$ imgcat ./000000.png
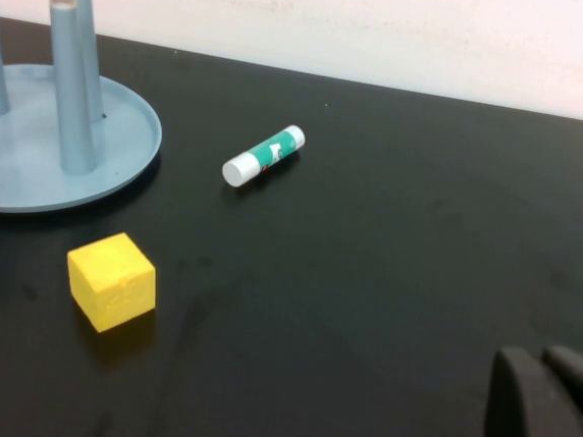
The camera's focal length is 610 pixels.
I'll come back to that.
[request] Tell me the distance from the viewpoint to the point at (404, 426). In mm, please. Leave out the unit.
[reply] 328
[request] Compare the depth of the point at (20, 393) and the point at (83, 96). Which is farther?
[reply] point at (83, 96)
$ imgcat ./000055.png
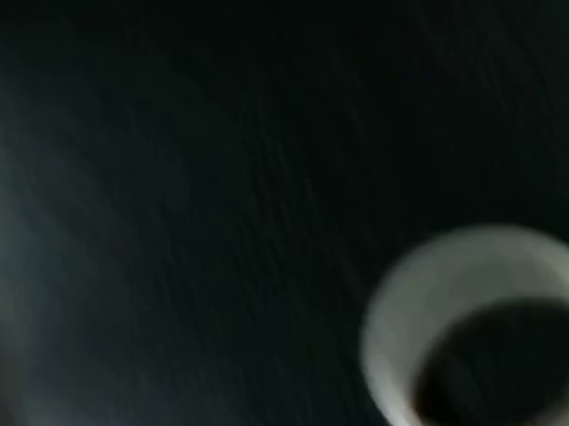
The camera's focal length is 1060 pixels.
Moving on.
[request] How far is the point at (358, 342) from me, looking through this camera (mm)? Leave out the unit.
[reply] 404
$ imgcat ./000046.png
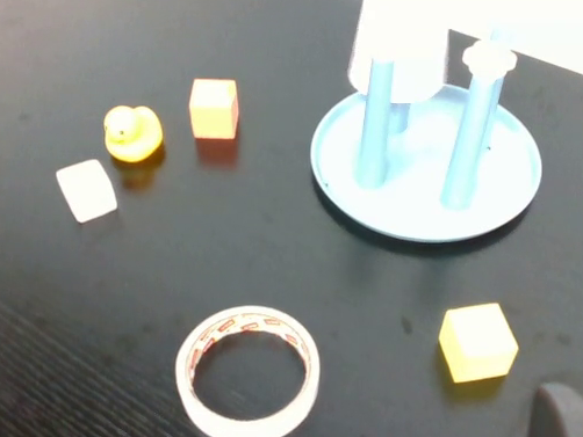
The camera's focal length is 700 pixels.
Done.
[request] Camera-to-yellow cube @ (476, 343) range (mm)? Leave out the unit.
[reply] 433
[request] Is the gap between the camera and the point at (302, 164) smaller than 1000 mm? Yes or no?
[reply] Yes
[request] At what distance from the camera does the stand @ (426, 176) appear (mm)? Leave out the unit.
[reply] 574
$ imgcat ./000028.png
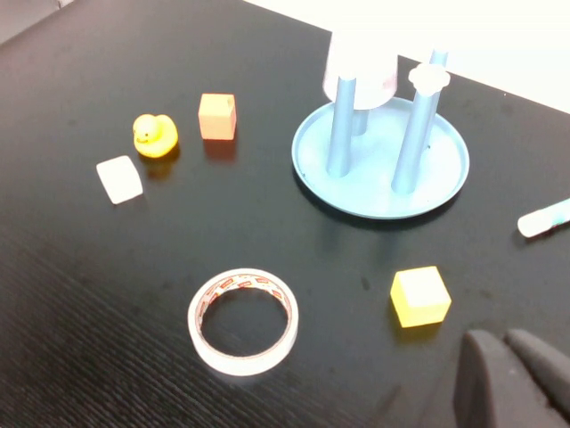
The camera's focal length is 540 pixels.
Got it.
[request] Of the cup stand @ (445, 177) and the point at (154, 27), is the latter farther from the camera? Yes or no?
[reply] Yes
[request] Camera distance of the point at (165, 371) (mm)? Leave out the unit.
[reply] 436
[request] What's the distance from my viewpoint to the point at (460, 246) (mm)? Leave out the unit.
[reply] 510
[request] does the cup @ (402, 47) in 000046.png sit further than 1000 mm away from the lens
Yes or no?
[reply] No
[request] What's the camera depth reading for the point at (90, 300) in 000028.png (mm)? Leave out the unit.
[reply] 481
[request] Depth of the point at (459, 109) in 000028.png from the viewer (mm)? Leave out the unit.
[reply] 635
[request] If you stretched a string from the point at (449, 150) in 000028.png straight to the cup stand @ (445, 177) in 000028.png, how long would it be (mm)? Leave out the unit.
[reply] 43
